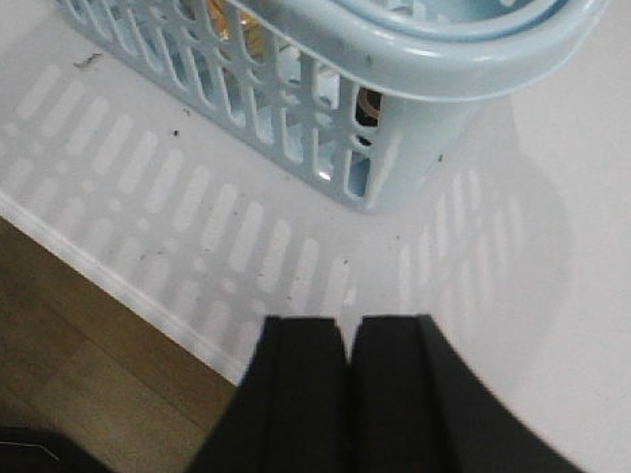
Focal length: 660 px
How far away does pixel (256, 333) sit from the point where this was shot (inches)? Reply in plain English.
Somewhere near 13.7 inches.

does the camera sit more than 10 inches from pixel (158, 255)
yes

depth from camera for pixel (579, 439)
Report lengths in inches. Reply in plain English.
The depth is 13.2 inches.

